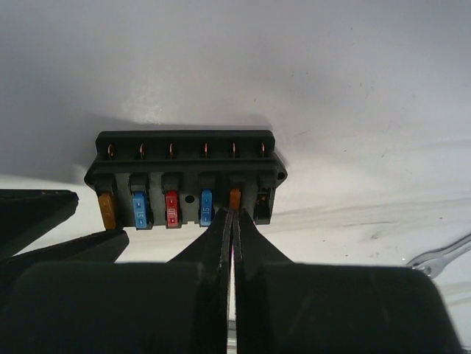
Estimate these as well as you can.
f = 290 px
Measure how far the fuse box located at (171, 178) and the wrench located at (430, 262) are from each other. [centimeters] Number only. 23.4
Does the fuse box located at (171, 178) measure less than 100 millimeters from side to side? Yes.
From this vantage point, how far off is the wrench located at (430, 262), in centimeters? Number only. 24.4
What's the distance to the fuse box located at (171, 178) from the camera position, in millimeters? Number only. 141
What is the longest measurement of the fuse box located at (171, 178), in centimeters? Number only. 10.5
